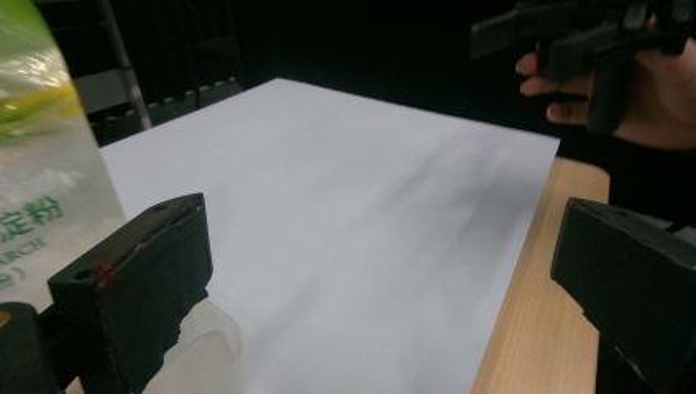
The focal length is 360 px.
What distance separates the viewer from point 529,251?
34.0 centimetres

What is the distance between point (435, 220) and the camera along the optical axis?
0.348 meters

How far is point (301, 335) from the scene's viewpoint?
24.4cm

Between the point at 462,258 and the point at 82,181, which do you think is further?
the point at 462,258

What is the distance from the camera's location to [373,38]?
1075mm

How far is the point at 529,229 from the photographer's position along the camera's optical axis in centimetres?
36.7

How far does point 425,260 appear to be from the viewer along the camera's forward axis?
0.304 meters

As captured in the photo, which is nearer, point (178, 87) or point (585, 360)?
point (585, 360)

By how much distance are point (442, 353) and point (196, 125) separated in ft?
1.499

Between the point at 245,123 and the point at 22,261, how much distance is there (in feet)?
1.314

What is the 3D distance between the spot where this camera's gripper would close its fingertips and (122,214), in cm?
14.0

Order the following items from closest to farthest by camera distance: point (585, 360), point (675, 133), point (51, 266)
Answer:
point (51, 266)
point (585, 360)
point (675, 133)

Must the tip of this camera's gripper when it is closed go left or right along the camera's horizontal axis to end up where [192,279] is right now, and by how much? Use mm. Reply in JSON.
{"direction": "left", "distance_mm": 45}

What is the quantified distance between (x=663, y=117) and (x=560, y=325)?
18.8 cm

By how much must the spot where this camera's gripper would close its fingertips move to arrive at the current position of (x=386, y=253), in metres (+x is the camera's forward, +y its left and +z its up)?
(0.197, -0.024, -0.041)

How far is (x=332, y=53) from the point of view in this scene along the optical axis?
121.8 centimetres

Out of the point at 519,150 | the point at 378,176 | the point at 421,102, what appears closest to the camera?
the point at 378,176

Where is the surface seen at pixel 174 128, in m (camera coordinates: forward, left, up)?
(0.515, 0.252, 0.099)

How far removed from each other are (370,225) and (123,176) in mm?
291

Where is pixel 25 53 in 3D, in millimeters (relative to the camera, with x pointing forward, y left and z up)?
(146, 133, 59)

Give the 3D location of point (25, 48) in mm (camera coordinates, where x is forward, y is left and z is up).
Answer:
(146, 133, 61)

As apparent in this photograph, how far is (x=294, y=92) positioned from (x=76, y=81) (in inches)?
53.67

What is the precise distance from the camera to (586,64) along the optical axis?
0.673 feet

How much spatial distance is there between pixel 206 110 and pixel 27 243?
1.493ft

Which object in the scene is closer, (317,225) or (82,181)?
(82,181)

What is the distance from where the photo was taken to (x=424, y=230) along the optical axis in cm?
33.6

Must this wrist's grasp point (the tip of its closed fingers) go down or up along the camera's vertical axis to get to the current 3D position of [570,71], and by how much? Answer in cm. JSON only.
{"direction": "up", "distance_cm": 8.0}
